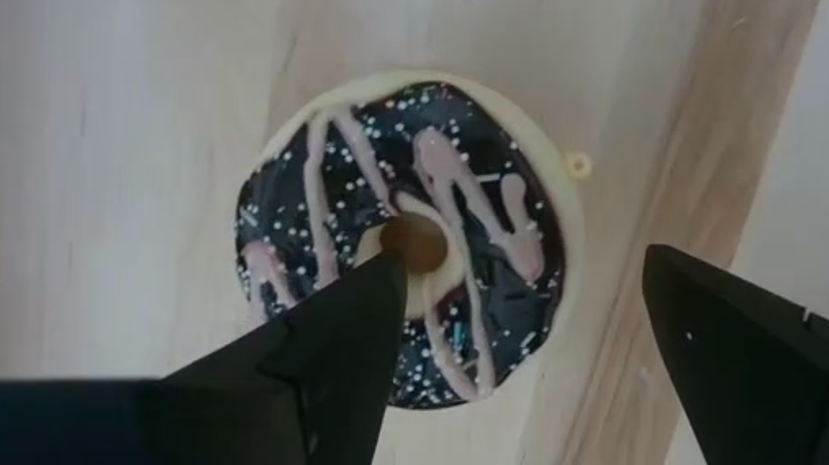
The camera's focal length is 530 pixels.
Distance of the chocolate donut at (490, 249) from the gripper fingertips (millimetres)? 10 millimetres.
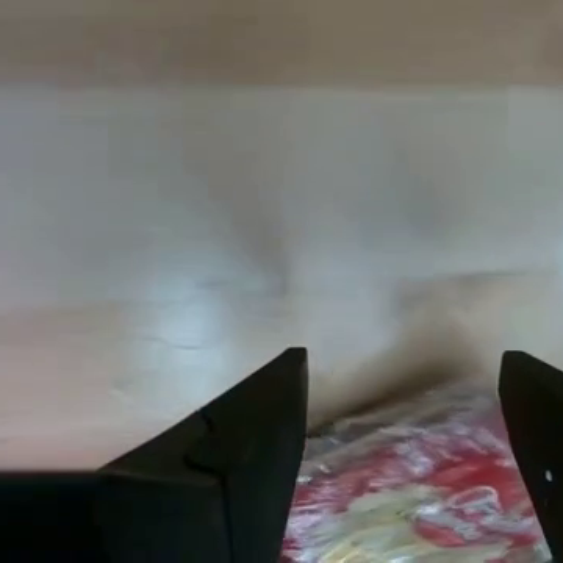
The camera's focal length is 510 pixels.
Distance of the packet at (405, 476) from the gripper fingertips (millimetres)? 61 millimetres.
